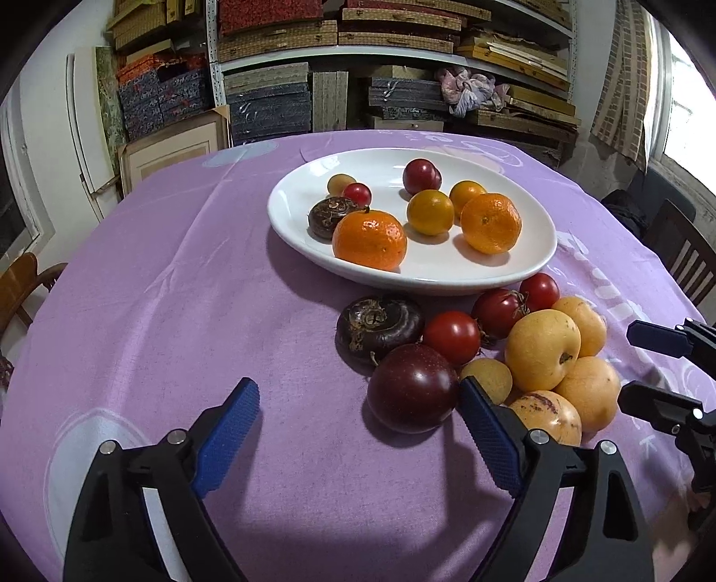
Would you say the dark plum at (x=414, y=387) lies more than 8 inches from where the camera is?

No

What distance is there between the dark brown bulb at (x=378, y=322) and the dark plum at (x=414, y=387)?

Straight-line distance, the dark brown bulb at (x=378, y=322) to the dark plum at (x=414, y=387): 1.8 inches.

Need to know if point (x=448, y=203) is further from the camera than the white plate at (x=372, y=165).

No

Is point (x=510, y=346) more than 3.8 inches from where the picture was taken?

Yes

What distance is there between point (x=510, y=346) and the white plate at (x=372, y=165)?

The segment joining point (x=510, y=346) and the white plate at (x=372, y=165) has a length of 10.5 inches.

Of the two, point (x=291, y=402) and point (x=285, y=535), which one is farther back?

Measured from the camera, the farther of point (x=291, y=402) and point (x=285, y=535) is point (x=291, y=402).

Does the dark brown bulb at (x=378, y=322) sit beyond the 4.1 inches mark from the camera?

Yes

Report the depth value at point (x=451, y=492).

From the lens, point (x=451, y=492) is about 4.0 inches away.

